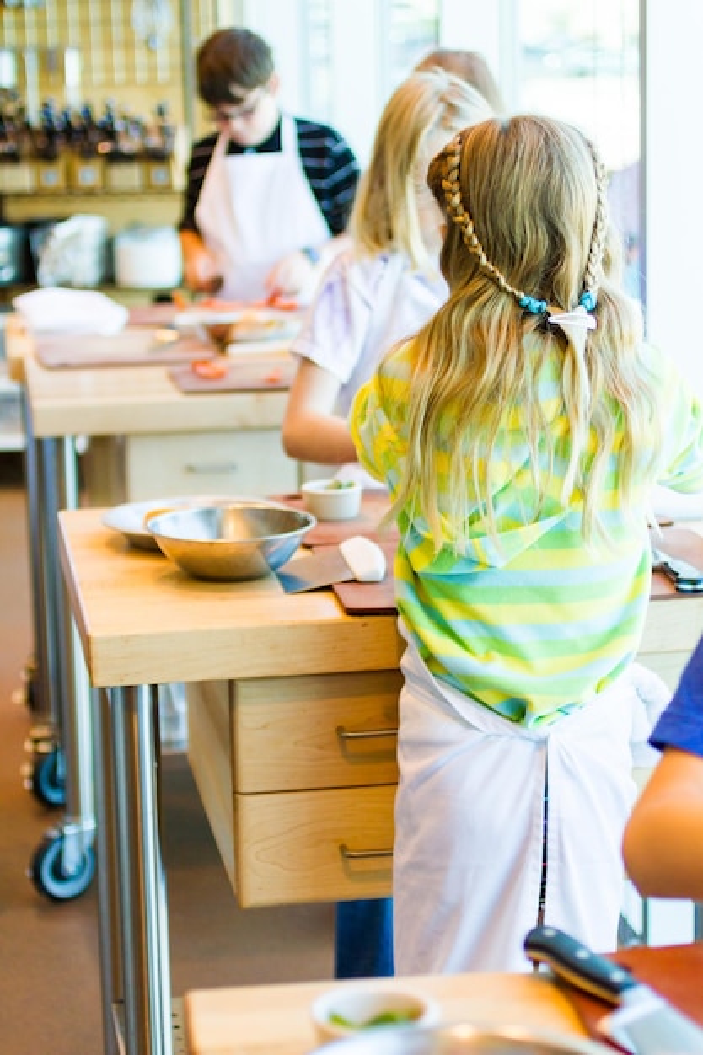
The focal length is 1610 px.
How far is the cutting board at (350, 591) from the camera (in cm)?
197.2
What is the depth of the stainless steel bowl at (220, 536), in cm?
207.8
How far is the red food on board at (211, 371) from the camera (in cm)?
335.2
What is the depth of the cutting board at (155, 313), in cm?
457.0
